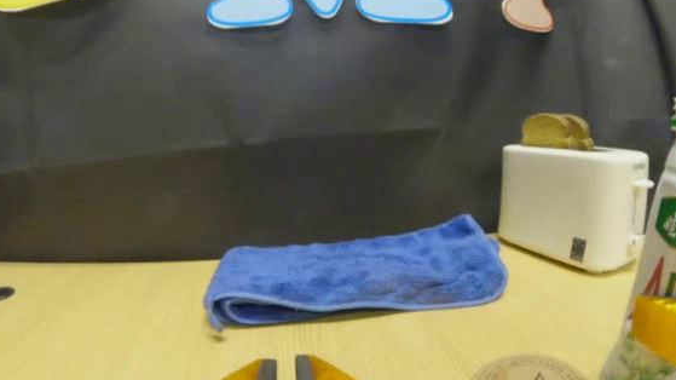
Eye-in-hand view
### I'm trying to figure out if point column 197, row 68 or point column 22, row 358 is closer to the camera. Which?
Point column 22, row 358.

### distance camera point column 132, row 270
Roughly 20.1 inches.

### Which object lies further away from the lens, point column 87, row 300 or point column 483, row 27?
Point column 483, row 27.

